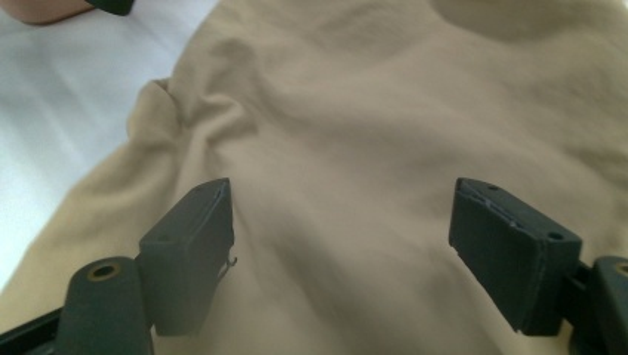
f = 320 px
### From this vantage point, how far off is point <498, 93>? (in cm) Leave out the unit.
20.0

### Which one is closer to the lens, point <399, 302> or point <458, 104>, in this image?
point <399, 302>

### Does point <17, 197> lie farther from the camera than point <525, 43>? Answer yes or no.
No

